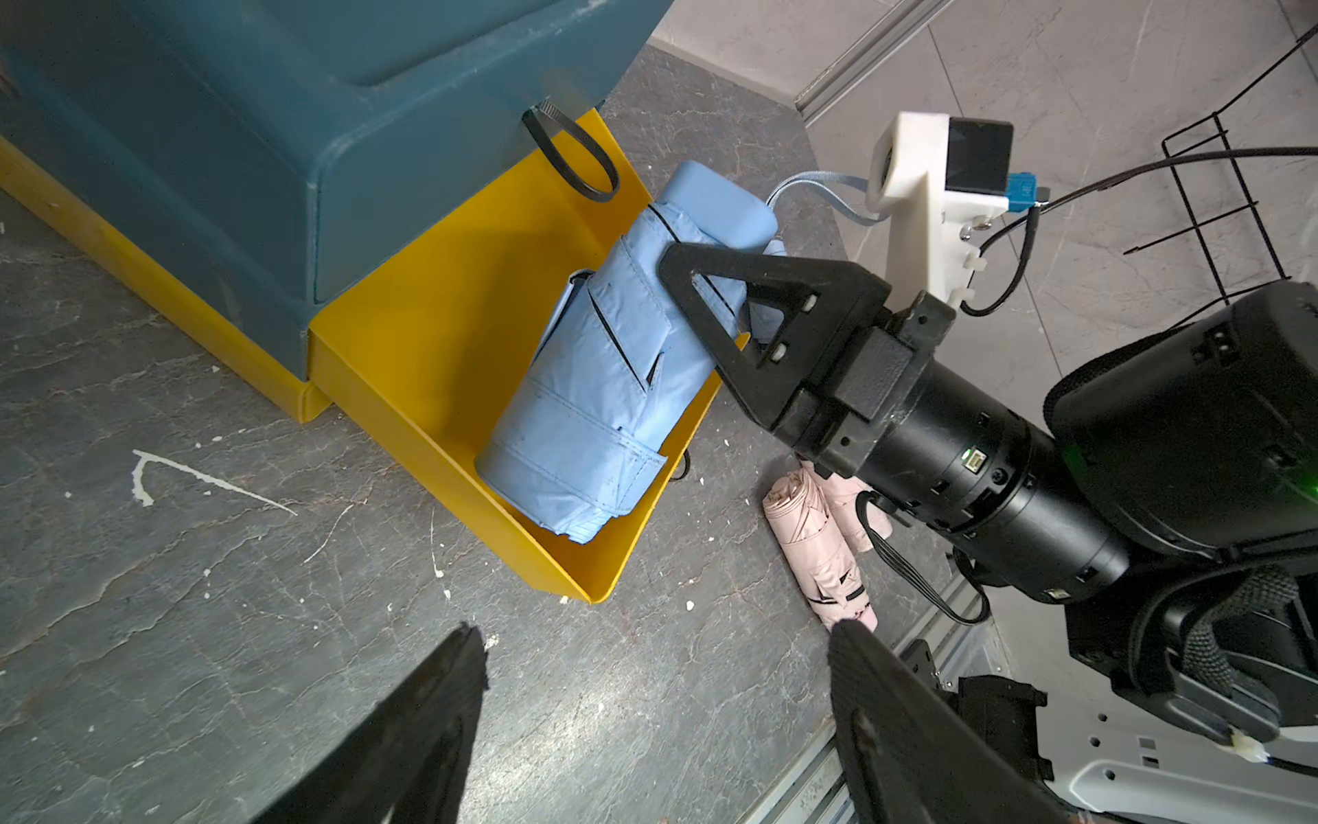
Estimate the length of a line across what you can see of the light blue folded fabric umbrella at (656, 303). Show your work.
Physical span ~ 15.8 cm
Edges: (534, 521), (726, 179)
Span in the image = sqrt((726 - 534)**2 + (521 - 179)**2) = 392 px
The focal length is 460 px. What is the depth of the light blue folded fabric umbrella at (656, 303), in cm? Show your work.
Depth = focal length * physical span / span in the image = 460 * 15.8 / 392 = 18.5 cm
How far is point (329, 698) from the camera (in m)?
0.234
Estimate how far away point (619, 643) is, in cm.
33.4
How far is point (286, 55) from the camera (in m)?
0.086
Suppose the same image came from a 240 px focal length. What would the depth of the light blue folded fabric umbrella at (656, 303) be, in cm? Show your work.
Depth = focal length * physical span / span in the image = 240 * 15.8 / 392 = 9.7 cm
